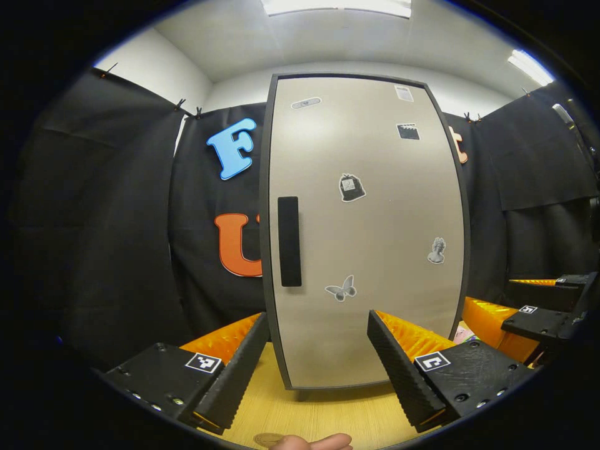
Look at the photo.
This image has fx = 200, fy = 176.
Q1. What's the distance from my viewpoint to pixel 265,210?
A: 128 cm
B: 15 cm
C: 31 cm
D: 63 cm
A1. C

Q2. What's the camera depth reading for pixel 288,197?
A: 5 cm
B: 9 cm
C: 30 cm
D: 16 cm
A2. C

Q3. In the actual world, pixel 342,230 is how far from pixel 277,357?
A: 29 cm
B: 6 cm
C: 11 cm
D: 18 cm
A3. A

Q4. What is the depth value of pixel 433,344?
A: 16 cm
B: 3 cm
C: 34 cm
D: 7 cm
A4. D

